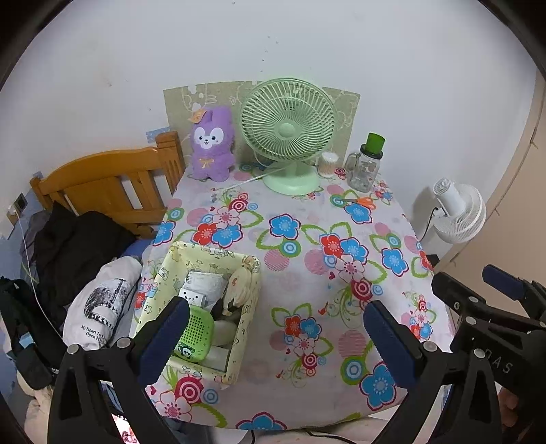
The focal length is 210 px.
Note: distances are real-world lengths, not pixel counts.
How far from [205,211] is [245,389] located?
0.427m

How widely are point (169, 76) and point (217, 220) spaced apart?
0.468 meters

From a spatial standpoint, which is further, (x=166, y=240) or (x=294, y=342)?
(x=166, y=240)

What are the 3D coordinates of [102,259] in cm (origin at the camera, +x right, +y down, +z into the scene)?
(-67.2, 8.2, 60.8)

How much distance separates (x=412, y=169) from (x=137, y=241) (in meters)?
1.233

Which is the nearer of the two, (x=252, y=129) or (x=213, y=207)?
(x=252, y=129)

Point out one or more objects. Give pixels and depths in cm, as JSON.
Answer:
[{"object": "purple plush", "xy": [212, 143], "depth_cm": 53.0}, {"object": "fabric basket", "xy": [250, 307], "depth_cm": 28.4}, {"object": "counter", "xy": [307, 239], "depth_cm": 48.7}]

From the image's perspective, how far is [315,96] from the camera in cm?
34.3

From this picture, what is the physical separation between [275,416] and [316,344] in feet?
0.494

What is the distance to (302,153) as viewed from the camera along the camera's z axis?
1.470 feet

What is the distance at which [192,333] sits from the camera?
28.0 cm

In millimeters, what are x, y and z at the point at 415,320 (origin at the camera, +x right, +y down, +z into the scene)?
(308, 179, 360)

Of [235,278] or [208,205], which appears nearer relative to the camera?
[235,278]

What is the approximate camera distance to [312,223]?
0.519m

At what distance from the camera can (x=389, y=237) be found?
506 millimetres

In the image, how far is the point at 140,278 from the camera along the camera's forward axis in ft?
1.952

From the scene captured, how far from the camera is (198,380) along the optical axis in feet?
0.913

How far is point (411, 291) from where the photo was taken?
15.94 inches
